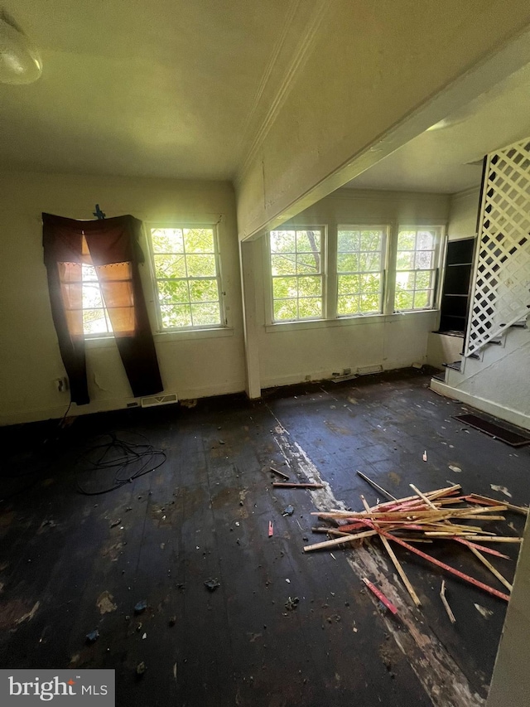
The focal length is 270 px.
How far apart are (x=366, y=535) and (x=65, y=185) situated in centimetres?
411

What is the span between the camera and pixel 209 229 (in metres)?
3.38

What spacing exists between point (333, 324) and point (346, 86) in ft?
10.4

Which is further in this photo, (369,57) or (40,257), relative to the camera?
(40,257)

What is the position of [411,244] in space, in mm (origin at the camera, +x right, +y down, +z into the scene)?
(2249, -1669, 4207)

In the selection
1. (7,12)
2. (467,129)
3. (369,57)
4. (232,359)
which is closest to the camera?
(369,57)

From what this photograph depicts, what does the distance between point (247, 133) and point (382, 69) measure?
5.34 ft

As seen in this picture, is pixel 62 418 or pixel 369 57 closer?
pixel 369 57

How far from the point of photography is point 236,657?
1.15 m

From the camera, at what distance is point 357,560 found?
1.52 metres

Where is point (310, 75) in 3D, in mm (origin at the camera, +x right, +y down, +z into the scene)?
(214, -1296, 1273)

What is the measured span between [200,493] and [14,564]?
3.61 ft

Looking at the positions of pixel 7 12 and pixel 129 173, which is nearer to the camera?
pixel 7 12

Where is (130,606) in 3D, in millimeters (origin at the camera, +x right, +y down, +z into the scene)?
(-670, 1258, 1361)

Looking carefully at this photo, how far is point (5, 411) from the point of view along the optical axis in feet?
10.2

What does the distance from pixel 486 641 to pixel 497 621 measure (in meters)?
0.13

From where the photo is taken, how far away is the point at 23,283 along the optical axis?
294 cm

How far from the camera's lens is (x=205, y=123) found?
202 centimetres

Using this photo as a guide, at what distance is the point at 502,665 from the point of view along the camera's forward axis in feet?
2.14

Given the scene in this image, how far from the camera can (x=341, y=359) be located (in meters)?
4.22

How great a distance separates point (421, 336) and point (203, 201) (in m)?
3.88

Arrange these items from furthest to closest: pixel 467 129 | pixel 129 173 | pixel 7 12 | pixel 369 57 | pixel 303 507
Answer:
1. pixel 129 173
2. pixel 467 129
3. pixel 303 507
4. pixel 7 12
5. pixel 369 57

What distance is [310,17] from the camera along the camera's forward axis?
1.15m
